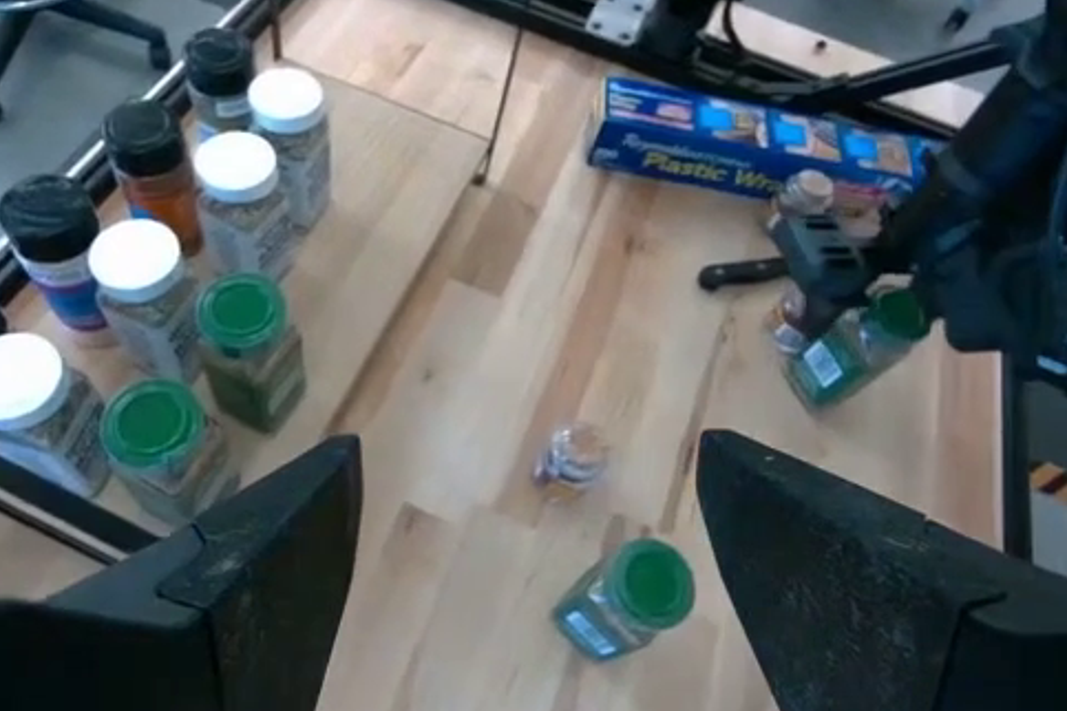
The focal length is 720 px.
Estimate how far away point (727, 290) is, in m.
0.600
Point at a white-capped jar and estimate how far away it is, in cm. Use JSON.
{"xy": [34, 402], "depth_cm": 31.9}
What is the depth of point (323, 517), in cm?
8.5
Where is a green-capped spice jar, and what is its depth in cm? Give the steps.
Location: (255, 365)
Edges: (205, 359), (301, 347)
Apparent size = sqrt((301 - 205)**2 + (359 - 347)**2) = 97 px
Real size ~ 5.1 cm
Distance from the camera = focal length * real size / apparent size = 720 * 5.1 / 97 = 37.9 cm
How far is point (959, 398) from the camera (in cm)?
57.3
